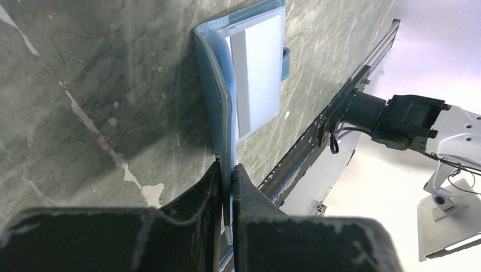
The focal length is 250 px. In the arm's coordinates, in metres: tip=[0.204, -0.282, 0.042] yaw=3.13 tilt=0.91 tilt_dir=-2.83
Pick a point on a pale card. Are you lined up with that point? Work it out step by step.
Pale card: pixel (258, 73)
Where the gripper would land if lowered straight down: (186, 140)
Error right in the picture ≈ 0.061 m
Error up in the picture ≈ 0.034 m
Picture right, in the arm's axes = (cos(yaw), sin(yaw)) = (cos(3.13), sin(3.13)) = (-1.000, 0.012)
Picture up, in the arm's axes = (-sin(yaw), cos(yaw)) = (-0.012, -1.000)
Move = error right · picture right + error up · picture up = 0.061 · (-1.000, 0.012) + 0.034 · (-0.012, -1.000) = (-0.061, -0.033) m
New position = tip + move = (0.204, -0.282) + (-0.061, -0.033) = (0.143, -0.315) m
Distance to move = √((-0.061)² + (-0.033)²) = 0.069 m
Lined up (within 0.02 m)? 0.069 ≥ 0.02, so no
